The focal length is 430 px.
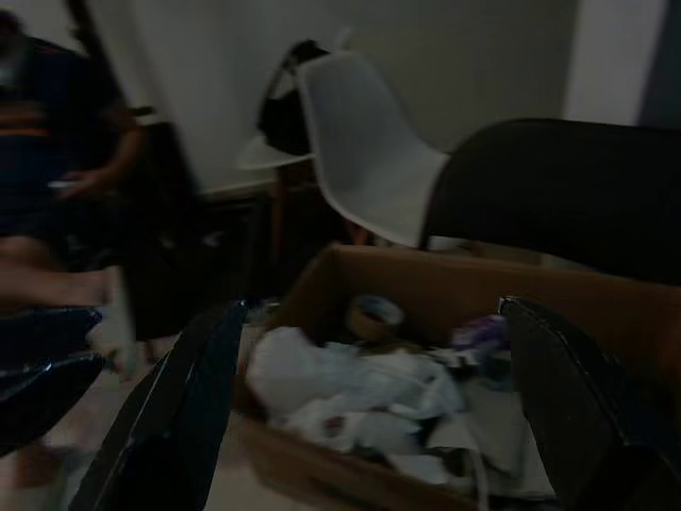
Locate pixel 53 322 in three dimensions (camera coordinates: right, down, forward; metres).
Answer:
(-0.114, 0.027, 0.171)

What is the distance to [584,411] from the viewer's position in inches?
2.83

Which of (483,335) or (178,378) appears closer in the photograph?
(178,378)

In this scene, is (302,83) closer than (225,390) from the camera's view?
No

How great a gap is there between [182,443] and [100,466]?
12 millimetres

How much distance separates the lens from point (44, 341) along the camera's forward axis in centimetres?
17.2

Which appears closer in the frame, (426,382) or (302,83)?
(426,382)

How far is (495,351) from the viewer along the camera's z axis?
55.8 cm

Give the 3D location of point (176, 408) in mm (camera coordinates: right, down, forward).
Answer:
(-26, 25, 70)

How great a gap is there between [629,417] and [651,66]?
0.592 m

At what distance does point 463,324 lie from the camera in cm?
61.5

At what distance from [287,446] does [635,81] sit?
0.585 metres

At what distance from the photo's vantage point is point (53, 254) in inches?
40.93

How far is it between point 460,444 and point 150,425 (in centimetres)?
41.2

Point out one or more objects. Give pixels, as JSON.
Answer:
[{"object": "seated person", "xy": [54, 159]}]

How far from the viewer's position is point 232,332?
99 millimetres

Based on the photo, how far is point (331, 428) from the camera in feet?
1.439

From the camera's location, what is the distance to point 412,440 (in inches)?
16.99
